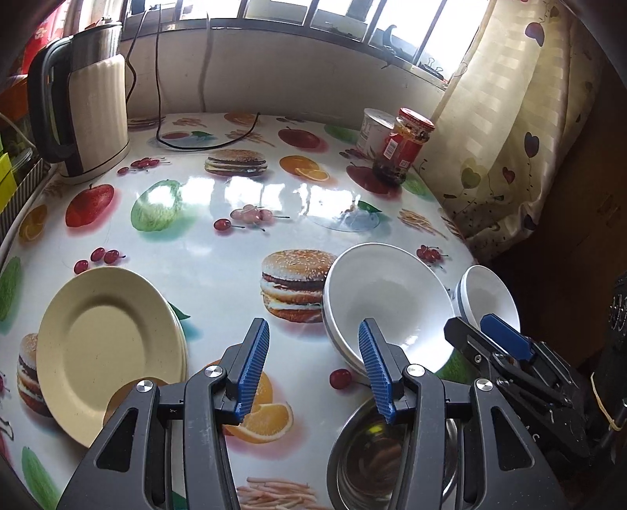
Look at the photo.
Query: Tell me the distance from the viewpoint to the red-lidded jar at column 404, row 145.
Result: Approx. 0.335m.
Query: How far away does the white tub at column 374, row 132 sit from the point where this was shot?
Result: Approx. 0.391m.
Query: Does the camera see the single white bowl at column 490, row 294 at a greater distance than the steel bowl at column 372, row 455? Reply YES or NO.
Result: YES.
